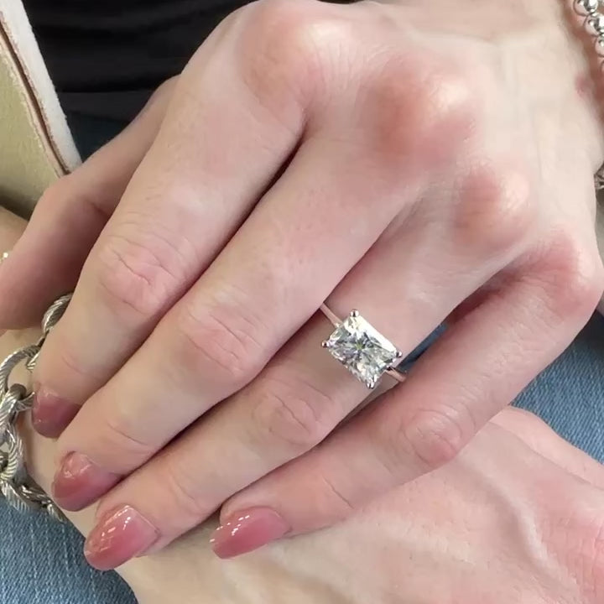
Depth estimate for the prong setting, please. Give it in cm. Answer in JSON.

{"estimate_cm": 19.2}

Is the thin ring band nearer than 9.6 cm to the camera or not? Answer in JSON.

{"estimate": false}

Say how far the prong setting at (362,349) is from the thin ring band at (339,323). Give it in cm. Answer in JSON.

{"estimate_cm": 0.5}

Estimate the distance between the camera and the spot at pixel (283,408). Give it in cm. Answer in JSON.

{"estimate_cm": 19.6}

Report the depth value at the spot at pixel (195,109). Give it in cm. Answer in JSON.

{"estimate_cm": 19.0}

